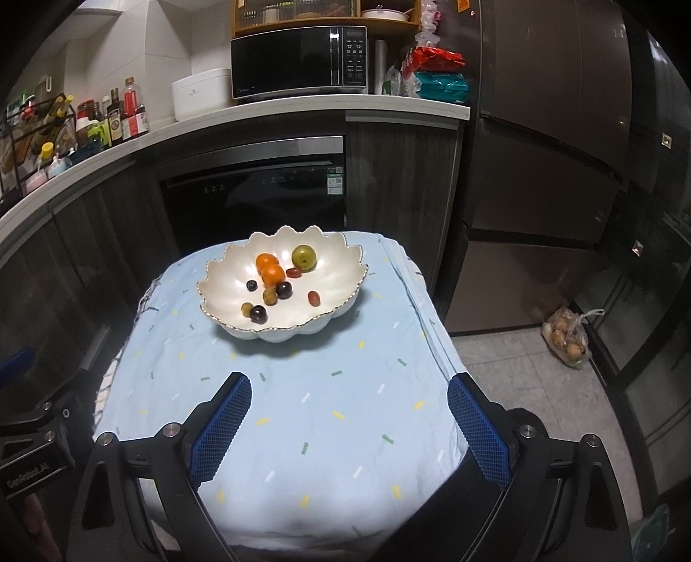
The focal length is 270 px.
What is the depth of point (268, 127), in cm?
57.5
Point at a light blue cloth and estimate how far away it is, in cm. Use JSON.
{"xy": [328, 402], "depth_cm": 31.4}
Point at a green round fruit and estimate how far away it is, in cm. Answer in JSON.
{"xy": [303, 256], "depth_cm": 48.7}
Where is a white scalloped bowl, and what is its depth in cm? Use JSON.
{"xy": [225, 277], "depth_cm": 45.9}
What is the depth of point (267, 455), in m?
0.256
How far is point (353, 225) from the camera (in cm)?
79.4
